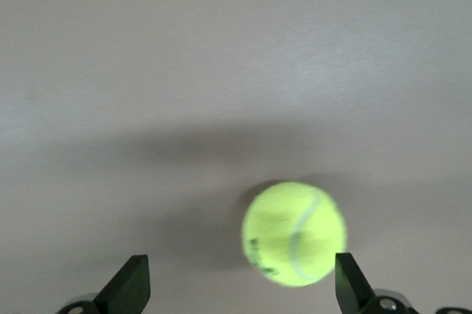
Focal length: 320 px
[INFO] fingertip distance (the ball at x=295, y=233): 0.040 m.
